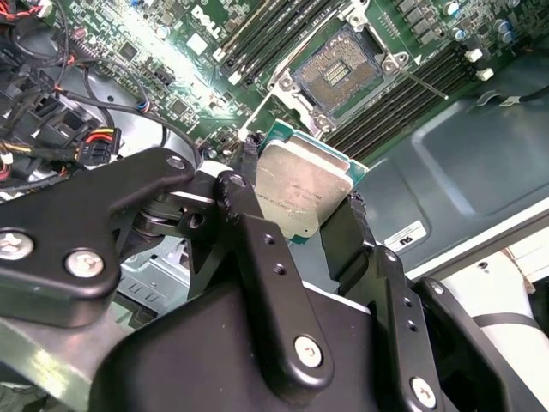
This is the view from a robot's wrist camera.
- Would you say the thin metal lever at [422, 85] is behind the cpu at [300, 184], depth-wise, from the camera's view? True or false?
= True
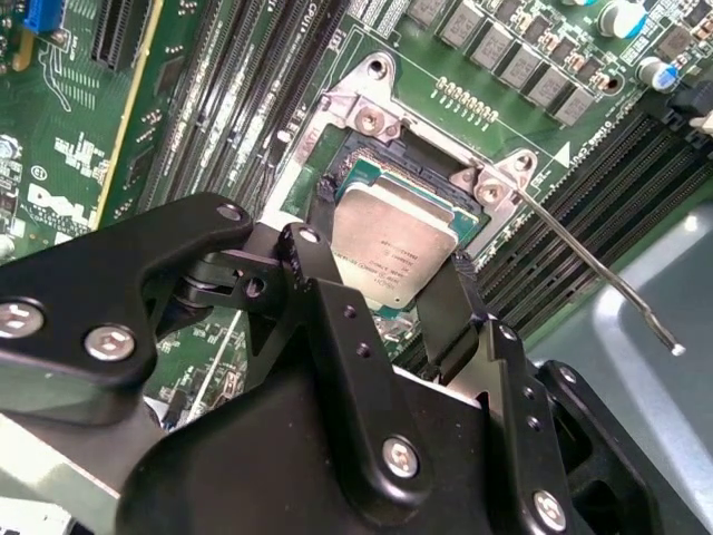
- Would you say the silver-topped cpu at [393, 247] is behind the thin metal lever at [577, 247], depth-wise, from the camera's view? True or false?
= True
